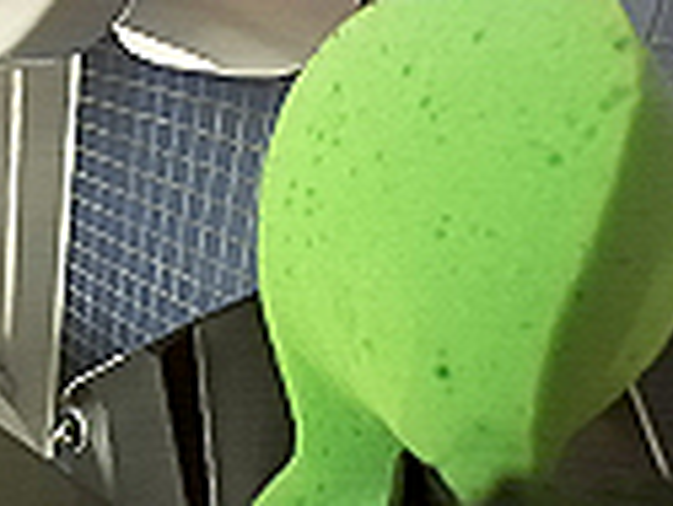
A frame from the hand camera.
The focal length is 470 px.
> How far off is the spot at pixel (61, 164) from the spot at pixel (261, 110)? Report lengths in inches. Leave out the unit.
23.2
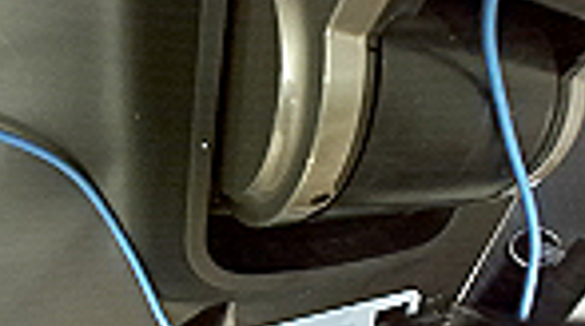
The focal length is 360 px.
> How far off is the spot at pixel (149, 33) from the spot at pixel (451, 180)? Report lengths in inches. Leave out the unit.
6.2
